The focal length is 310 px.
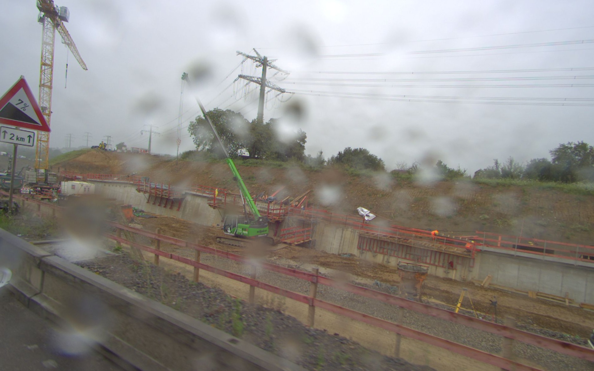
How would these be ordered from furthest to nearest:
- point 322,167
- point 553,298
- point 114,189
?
1. point 114,189
2. point 322,167
3. point 553,298

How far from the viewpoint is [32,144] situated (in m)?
6.72

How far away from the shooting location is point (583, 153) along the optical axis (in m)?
41.3

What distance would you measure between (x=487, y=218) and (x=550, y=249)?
264 inches

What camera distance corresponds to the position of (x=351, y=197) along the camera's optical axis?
3806 centimetres

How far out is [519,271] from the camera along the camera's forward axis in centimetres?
2363

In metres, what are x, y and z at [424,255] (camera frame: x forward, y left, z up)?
(27.28, -11.29, -5.33)

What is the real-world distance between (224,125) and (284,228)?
1966 inches

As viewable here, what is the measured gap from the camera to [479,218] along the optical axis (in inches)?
1152

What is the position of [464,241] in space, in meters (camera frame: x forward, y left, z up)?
(25.05, -13.61, -3.80)

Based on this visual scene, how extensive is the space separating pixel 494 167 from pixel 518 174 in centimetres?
390

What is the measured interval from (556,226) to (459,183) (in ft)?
33.2

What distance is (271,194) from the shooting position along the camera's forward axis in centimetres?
4297

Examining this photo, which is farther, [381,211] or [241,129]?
[241,129]

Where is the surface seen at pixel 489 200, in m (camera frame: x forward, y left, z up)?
(31.17, -19.56, -0.68)

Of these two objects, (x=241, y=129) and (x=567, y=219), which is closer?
(x=567, y=219)

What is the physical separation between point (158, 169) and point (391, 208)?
54420 mm

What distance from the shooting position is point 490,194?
32060mm

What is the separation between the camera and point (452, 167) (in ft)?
142

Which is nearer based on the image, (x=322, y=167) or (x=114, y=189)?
(x=322, y=167)

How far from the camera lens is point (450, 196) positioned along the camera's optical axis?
3323 cm

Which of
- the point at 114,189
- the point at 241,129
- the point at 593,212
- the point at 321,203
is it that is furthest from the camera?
the point at 241,129

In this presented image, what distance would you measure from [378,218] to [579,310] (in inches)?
679
